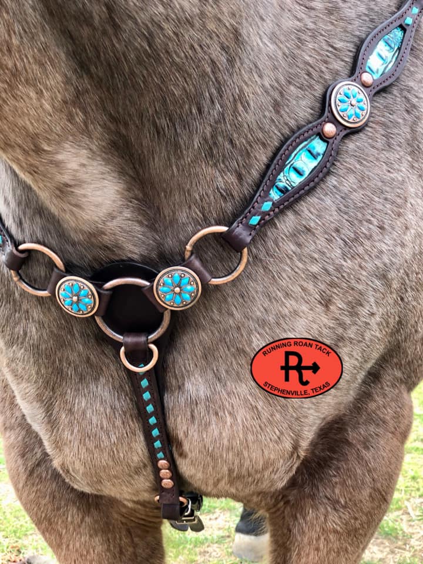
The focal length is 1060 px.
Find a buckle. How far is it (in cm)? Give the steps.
Location: (190, 514)
Edge pixels: (185, 530), (196, 493)
Apparent span = √((196 − 185)² + (530 − 493)²) = 39 px
True span ≈ 4.3 cm
Depth = focal length × true span / apparent span = 1060 × 4.3 / 39 = 116.9 cm
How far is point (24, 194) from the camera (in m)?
1.00
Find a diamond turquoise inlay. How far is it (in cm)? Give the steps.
Location: (386, 53)
Edge pixels: (372, 76), (409, 18)
Apparent span = √((409 − 372)² + (76 − 18)²) = 69 px
True span ≈ 6.9 cm
Depth = focal length × true span / apparent span = 1060 × 6.9 / 69 = 106.0 cm
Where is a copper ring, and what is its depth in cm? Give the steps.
Location: (115, 333)
Edge pixels: (104, 284), (157, 338)
Apparent span = √((157 − 104)² + (338 − 284)²) = 76 px
True span ≈ 7.2 cm
Depth = focal length × true span / apparent span = 1060 × 7.2 / 76 = 100.4 cm
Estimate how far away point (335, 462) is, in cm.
109.7
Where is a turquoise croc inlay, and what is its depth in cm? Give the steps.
Location: (299, 166)
Edge pixels: (266, 210), (322, 139)
Apparent span = √((322 − 266)² + (210 − 139)²) = 90 px
True span ≈ 8.6 cm
Depth = focal length × true span / apparent span = 1060 × 8.6 / 90 = 101.3 cm
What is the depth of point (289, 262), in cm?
101.9
